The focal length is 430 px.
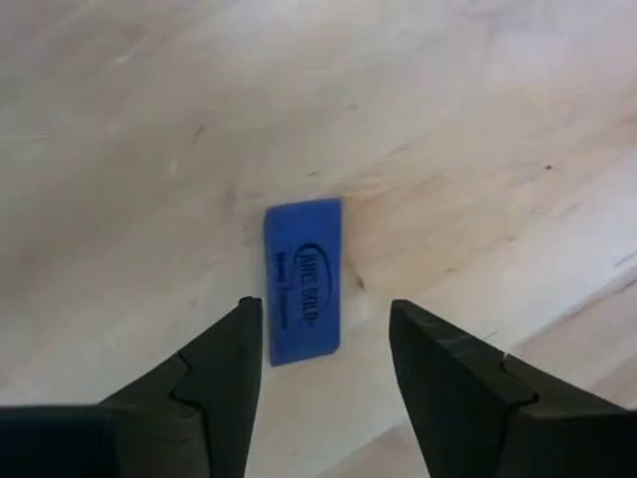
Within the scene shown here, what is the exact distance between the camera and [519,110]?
129mm

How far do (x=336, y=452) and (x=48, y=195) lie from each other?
124 mm

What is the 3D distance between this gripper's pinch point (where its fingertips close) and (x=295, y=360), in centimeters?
2.7

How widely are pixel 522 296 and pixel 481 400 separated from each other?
10.0 centimetres

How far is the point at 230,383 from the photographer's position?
0.068m

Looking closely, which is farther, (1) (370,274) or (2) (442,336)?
(1) (370,274)

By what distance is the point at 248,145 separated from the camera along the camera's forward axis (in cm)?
10.6

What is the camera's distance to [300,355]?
129 millimetres

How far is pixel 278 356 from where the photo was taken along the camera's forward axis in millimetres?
126

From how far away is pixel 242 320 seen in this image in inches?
3.47

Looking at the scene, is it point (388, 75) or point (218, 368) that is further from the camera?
point (388, 75)

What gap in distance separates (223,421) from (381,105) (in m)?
0.086

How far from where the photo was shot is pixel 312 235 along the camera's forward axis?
11.7cm

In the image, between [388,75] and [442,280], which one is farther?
[442,280]

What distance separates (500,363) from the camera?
0.072 meters

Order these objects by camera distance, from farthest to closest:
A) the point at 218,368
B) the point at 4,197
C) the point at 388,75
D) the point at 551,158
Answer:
the point at 551,158
the point at 388,75
the point at 4,197
the point at 218,368

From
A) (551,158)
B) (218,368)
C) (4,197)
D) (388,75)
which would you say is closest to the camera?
(218,368)

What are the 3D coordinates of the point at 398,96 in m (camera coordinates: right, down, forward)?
(0.021, -0.038, 0.115)

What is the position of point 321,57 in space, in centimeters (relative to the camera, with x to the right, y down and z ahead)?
(0.1, -4.4, 10.5)

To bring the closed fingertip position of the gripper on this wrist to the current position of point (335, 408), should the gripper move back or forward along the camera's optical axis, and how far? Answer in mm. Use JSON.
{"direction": "forward", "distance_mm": 35}

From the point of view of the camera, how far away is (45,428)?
0.033 m

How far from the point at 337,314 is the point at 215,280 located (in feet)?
0.124

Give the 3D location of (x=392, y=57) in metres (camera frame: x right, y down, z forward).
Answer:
(0.019, -0.046, 0.111)

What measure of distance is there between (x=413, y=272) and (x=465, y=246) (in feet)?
0.063

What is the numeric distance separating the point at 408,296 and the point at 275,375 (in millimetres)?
48

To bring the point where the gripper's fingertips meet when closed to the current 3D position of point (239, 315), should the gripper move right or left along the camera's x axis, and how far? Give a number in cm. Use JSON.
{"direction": "left", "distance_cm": 2.0}

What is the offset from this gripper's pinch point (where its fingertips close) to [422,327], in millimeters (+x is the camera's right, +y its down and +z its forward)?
(18, -2, -22)
